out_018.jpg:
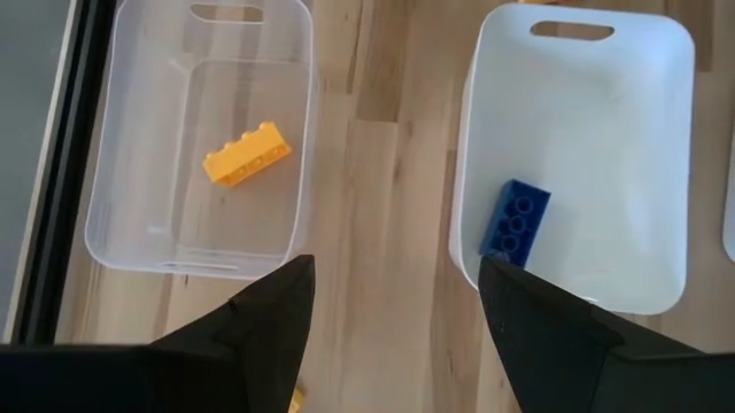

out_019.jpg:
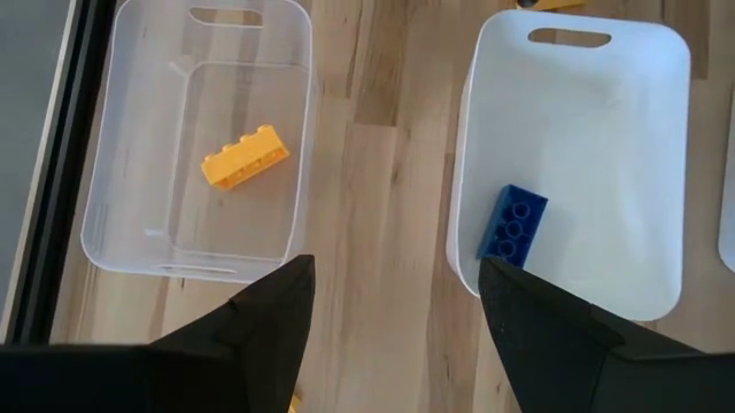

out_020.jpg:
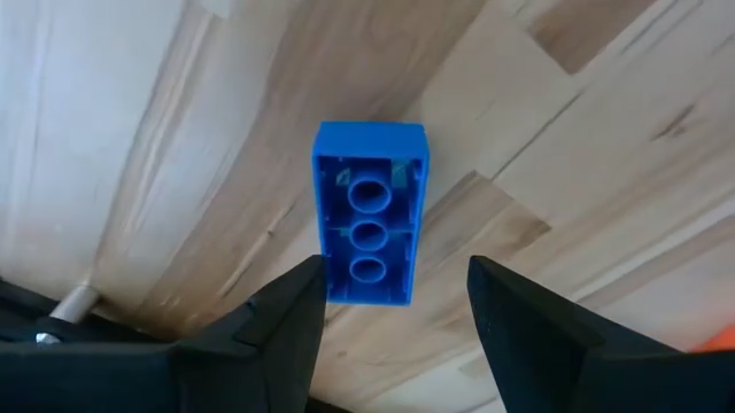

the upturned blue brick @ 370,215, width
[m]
0.032
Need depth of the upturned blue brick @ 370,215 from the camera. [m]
0.116
